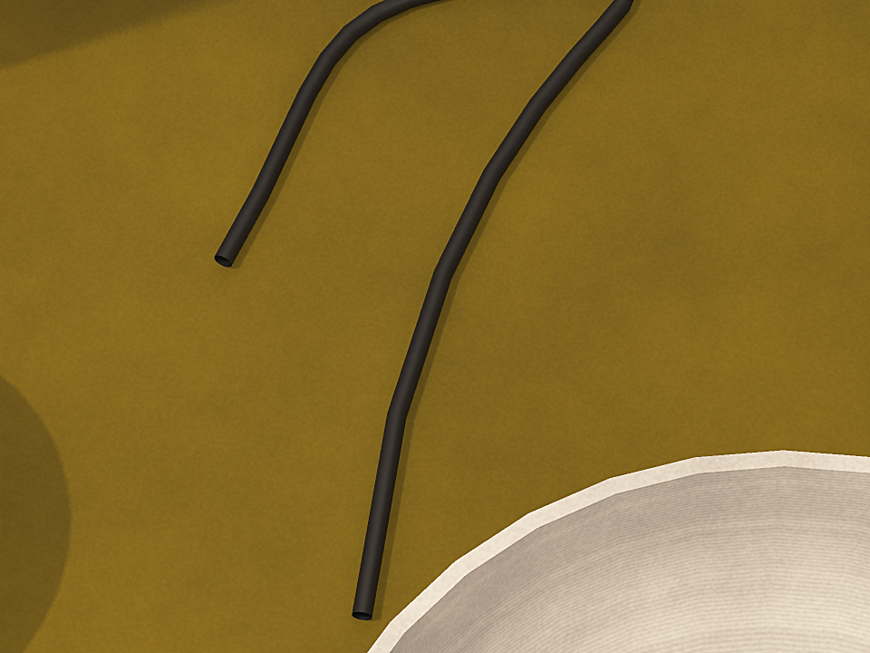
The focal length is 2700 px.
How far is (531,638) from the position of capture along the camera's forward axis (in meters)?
0.468

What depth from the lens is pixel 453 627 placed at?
45.5 cm

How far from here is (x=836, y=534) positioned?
471 millimetres

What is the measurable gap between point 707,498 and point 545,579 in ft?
0.102

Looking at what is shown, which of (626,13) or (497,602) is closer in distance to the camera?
(497,602)

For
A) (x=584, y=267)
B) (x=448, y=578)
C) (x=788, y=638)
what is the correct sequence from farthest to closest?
(x=584, y=267), (x=788, y=638), (x=448, y=578)

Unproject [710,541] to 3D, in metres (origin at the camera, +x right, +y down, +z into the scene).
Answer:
(0.048, 0.038, 0.471)

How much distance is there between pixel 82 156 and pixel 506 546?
14.6 cm

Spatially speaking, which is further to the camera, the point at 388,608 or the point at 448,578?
the point at 388,608

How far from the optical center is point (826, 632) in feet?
1.575

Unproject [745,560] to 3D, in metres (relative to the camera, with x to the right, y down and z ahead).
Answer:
(0.054, 0.041, 0.474)

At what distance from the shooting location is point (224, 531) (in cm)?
51.0

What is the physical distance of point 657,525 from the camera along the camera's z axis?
466mm

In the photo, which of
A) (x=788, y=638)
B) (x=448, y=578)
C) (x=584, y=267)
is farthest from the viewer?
(x=584, y=267)

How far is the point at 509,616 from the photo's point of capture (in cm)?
46.3

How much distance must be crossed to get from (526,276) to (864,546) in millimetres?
99

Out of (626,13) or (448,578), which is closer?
(448,578)

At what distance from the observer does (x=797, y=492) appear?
465mm

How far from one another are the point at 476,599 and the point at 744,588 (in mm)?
52

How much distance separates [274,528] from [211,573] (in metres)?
0.015

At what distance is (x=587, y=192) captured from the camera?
0.547 metres

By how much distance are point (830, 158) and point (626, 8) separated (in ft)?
0.175

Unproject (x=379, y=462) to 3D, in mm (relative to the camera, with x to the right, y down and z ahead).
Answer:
(-11, 26, 514)
